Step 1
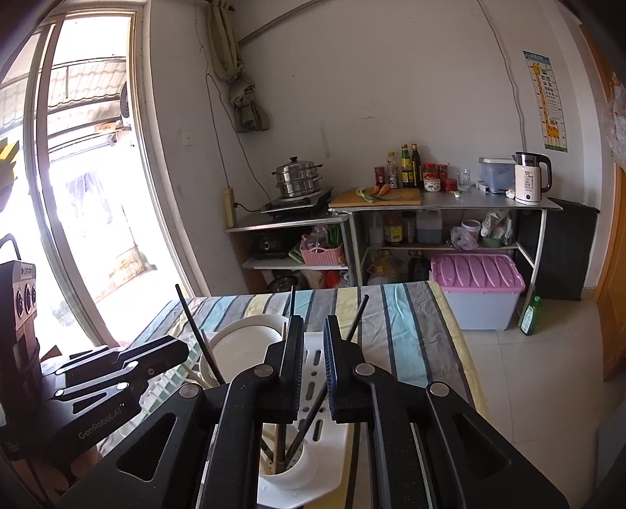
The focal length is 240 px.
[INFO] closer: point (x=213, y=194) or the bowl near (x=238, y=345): The bowl near (x=238, y=345)
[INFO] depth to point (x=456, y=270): 110.3 cm
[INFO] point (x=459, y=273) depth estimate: 107.5 cm
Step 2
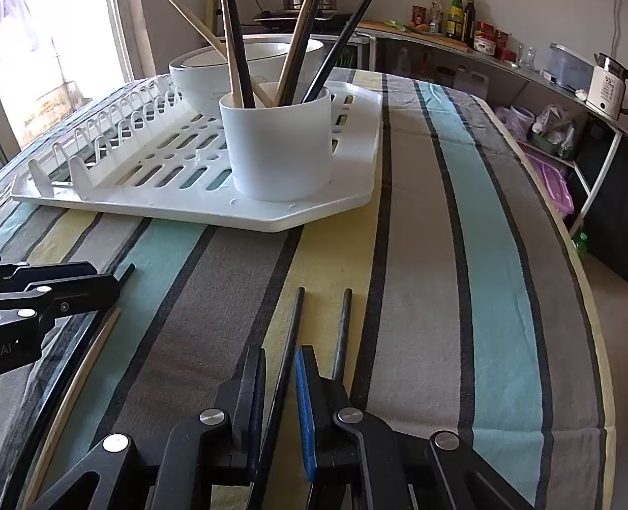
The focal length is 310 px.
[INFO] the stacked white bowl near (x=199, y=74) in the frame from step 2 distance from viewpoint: 21.3 cm
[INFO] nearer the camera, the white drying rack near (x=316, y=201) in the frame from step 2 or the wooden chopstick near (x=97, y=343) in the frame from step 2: The wooden chopstick
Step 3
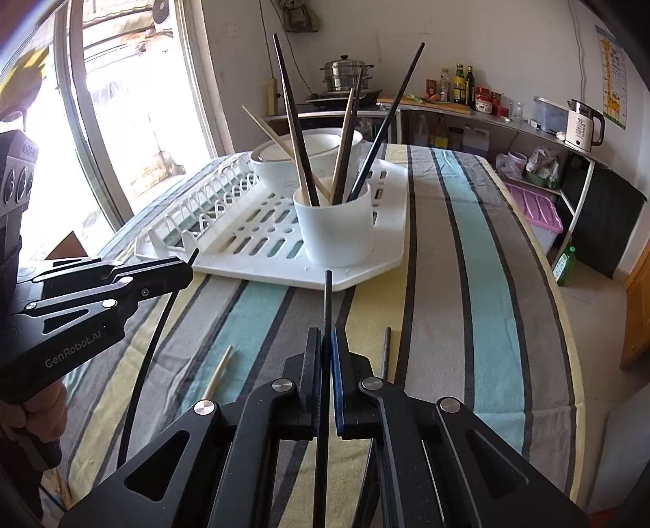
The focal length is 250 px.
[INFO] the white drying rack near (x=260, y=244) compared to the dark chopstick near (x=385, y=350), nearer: The dark chopstick
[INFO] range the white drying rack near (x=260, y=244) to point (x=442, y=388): 22.5 cm
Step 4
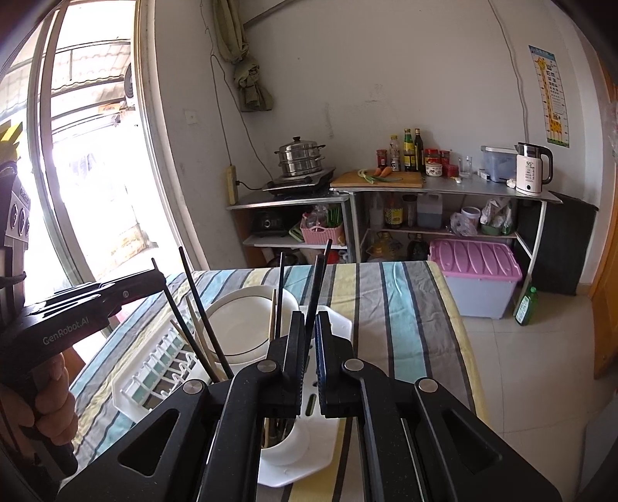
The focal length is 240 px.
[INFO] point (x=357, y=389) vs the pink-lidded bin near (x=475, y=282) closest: Point (x=357, y=389)
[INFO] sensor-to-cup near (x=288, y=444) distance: 16.4 cm
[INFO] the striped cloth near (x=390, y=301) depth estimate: 38.9 cm
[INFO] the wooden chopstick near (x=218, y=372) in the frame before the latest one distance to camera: 16.5 cm
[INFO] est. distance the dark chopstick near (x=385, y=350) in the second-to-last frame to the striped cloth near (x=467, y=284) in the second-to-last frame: 10.1 cm
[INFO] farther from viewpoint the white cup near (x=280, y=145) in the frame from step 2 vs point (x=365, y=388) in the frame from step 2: The white cup near (x=280, y=145) in the frame from step 2
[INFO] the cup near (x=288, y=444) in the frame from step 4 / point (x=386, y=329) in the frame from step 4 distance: 23.1 cm
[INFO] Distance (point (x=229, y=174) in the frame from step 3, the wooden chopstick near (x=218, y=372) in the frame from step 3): 37.5 cm
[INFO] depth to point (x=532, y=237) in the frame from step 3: 22.6 cm
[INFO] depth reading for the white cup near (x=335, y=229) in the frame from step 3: 19.1 cm
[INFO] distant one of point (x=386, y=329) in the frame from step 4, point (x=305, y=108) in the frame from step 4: Point (x=305, y=108) in the frame from step 4
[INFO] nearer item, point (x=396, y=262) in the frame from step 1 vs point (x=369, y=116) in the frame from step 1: Point (x=369, y=116) in the frame from step 1
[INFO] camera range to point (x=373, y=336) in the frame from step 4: 33.4 cm
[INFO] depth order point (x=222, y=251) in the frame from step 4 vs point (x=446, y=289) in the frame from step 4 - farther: Point (x=222, y=251) in the frame from step 4
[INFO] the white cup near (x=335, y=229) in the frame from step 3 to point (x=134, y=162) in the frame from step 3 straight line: 338.1 cm
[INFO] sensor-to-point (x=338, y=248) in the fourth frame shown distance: 120.4 cm
